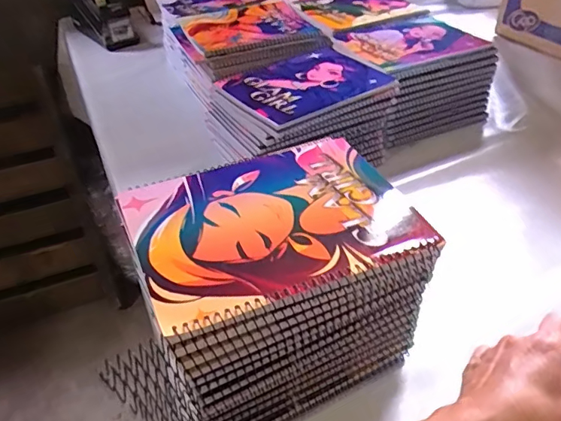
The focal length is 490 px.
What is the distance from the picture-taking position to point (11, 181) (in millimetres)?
1297

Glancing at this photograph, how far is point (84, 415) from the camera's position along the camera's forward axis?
1210 mm

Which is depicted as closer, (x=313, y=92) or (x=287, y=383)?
(x=287, y=383)

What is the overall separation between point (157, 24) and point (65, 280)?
0.80 m

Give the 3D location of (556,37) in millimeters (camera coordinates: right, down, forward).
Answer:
(526, -331, 931)

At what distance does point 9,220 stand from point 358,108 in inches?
44.11

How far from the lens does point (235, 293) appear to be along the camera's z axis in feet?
0.99

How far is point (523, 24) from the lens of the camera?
96.7 cm

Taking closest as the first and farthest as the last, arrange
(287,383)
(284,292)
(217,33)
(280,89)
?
1. (284,292)
2. (287,383)
3. (280,89)
4. (217,33)

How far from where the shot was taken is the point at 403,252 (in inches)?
12.89

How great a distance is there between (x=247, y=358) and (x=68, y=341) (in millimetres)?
1171

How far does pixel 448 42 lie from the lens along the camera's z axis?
0.73 metres

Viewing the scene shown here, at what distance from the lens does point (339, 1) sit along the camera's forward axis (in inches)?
34.38

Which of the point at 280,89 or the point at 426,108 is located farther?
the point at 426,108

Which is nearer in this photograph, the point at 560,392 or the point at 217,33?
the point at 560,392

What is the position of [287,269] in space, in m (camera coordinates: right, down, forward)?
(0.005, 0.038, 0.317)

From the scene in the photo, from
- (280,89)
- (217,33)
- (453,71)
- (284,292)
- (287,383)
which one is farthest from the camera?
(217,33)

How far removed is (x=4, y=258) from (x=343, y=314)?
1.31 metres

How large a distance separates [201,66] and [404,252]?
489mm

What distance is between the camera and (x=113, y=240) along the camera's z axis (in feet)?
4.54

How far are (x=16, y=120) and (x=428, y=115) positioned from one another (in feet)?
3.29

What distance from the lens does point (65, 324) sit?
135.2cm

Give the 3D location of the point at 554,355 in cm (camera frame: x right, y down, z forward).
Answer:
(18.1, 9.6, 32.2)
